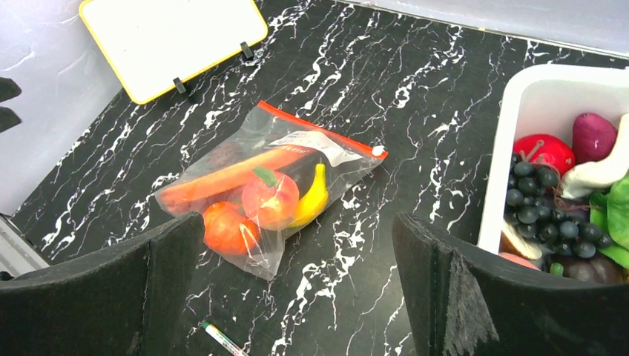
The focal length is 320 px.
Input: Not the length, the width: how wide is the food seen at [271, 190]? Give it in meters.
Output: ~0.070 meters
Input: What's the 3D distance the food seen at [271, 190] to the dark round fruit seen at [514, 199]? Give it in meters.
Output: ~0.271 meters
